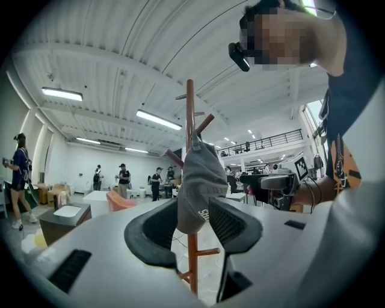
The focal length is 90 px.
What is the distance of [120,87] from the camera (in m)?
1.290

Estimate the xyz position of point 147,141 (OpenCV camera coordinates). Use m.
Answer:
(-2.226, -0.591, 4.129)

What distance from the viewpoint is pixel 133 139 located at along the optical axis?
3.805 metres

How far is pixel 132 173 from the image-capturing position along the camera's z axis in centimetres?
432.9

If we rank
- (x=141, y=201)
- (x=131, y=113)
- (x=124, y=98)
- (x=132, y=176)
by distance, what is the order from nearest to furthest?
(x=124, y=98)
(x=131, y=113)
(x=141, y=201)
(x=132, y=176)

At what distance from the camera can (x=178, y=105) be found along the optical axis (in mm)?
2031

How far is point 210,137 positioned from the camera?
11.144ft

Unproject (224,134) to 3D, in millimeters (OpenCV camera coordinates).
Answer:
(1073, -657, 3052)

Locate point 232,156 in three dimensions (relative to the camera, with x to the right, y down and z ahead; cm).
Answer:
(258.9, 19.5, 573.5)

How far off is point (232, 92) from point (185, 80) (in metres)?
1.002

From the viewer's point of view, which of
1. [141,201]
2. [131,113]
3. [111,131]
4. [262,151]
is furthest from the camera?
[262,151]

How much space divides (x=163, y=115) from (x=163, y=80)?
1.211 metres

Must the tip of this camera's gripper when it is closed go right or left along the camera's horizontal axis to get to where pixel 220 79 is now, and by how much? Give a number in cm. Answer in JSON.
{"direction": "right", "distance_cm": 49.4}

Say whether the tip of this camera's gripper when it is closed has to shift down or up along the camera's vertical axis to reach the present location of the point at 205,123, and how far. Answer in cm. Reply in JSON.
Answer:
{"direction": "up", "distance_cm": 14.6}

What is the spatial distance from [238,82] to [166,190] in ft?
14.640

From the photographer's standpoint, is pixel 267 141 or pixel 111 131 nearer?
pixel 111 131

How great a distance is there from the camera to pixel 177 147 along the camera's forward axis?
4.550 m

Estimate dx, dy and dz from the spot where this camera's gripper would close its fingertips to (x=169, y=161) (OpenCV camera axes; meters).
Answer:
(-1.540, 0.454, 5.694)

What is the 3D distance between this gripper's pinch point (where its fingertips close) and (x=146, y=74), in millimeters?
1740

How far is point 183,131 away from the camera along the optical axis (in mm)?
3421

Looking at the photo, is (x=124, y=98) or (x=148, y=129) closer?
(x=124, y=98)

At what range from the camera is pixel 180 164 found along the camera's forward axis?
250mm

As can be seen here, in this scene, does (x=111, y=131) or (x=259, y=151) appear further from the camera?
(x=259, y=151)

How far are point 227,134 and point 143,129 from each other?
2837 mm

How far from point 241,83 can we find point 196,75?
88.8 centimetres

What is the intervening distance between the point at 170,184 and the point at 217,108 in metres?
3.704

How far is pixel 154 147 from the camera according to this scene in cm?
442.8
